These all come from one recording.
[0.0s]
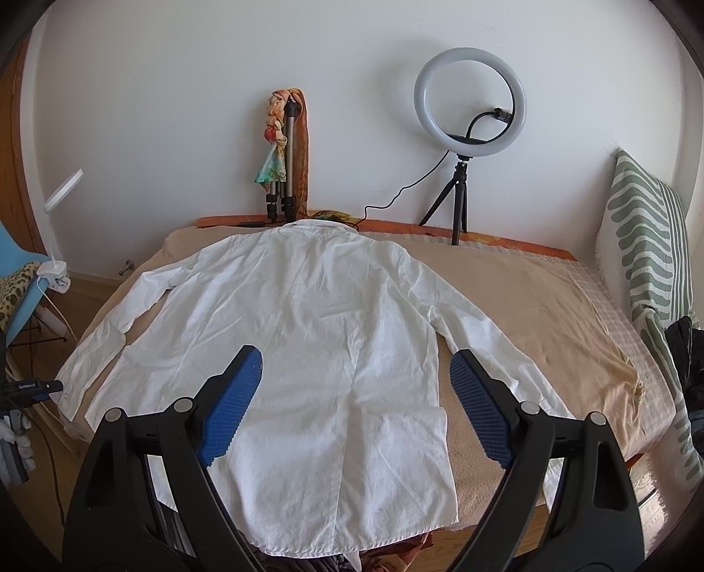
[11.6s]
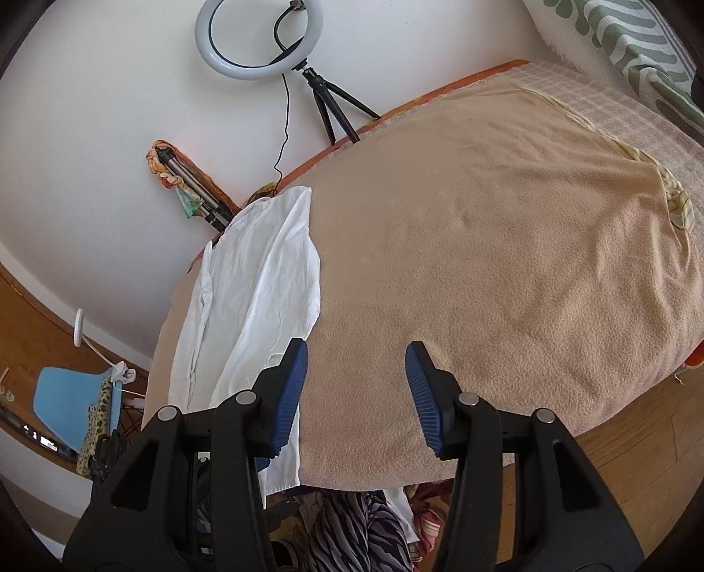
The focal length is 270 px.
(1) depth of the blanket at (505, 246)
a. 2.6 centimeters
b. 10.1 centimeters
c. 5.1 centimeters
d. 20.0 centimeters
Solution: d
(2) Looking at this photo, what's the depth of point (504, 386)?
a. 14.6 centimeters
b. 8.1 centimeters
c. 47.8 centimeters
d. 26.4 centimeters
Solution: a
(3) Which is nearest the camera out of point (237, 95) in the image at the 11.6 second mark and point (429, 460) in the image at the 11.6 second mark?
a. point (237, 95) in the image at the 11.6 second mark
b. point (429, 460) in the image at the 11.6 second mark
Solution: b
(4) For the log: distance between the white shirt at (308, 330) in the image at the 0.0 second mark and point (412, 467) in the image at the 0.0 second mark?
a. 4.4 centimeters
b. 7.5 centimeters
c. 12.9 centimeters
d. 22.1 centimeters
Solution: d
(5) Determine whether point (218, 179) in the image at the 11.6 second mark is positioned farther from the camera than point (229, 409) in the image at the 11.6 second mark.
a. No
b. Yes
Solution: b
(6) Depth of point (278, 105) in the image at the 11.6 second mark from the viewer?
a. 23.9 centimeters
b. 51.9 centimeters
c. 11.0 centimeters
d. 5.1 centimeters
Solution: b
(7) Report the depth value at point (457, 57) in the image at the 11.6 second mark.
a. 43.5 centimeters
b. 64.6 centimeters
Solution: a
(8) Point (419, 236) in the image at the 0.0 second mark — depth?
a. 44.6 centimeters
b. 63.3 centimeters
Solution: b
